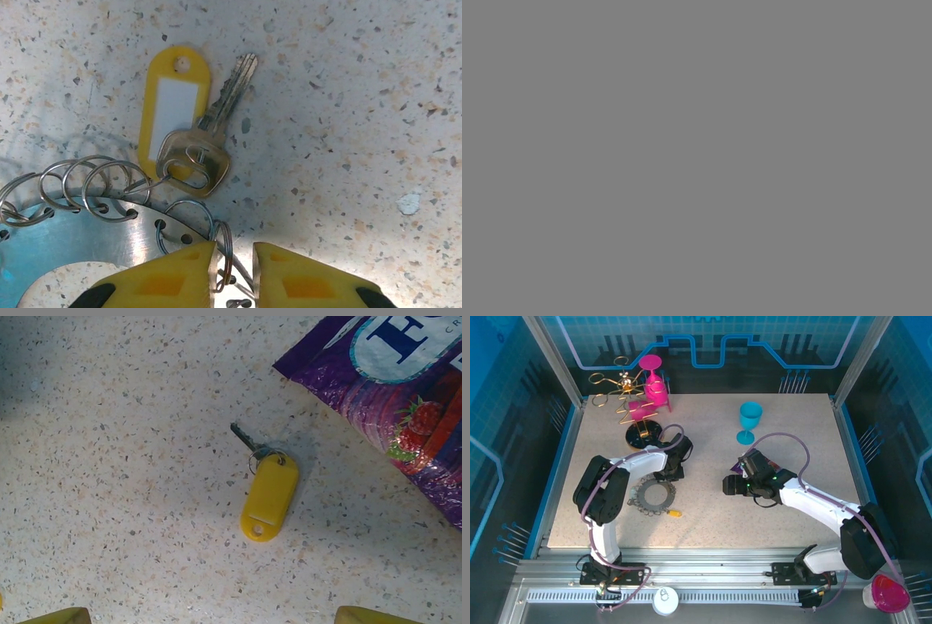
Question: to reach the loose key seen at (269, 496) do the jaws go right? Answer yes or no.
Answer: yes

